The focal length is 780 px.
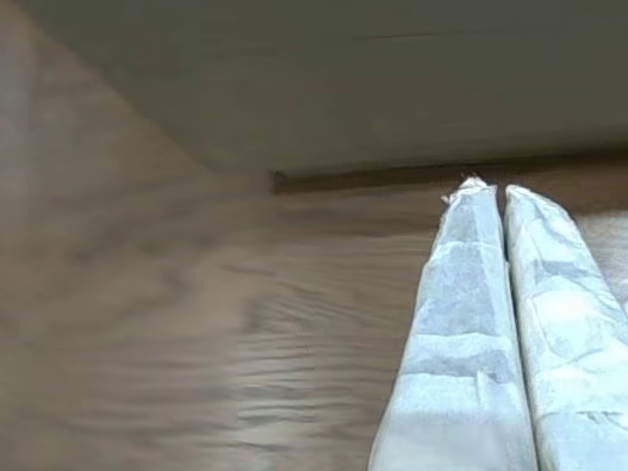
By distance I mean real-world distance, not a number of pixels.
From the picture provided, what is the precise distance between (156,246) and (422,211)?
0.972 feet

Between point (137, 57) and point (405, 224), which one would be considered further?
point (405, 224)

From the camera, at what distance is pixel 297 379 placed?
0.808 m

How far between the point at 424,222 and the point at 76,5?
0.416 m

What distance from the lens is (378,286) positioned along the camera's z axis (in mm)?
815

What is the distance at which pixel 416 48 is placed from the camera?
596 mm

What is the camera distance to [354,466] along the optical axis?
2.530 feet

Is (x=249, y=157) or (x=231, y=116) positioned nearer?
(x=231, y=116)

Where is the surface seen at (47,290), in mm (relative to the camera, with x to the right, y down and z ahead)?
(-287, 60, 901)

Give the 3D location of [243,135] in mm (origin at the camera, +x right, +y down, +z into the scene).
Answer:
(-62, -95, 748)

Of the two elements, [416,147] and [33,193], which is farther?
[33,193]

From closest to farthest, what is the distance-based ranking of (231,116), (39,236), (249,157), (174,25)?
(174,25) < (231,116) < (249,157) < (39,236)

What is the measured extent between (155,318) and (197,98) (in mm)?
288

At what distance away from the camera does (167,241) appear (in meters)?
0.885

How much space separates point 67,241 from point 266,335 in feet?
0.844

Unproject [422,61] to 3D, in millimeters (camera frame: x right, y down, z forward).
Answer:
(89, -139, 611)

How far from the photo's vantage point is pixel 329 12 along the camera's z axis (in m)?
0.542

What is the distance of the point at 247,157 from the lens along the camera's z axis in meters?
0.801

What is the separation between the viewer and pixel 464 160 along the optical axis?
2.680 ft

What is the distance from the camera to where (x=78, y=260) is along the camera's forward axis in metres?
0.902

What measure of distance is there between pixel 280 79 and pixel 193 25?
0.100 metres

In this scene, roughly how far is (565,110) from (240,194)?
0.370 metres

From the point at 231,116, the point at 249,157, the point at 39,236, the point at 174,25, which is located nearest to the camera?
the point at 174,25
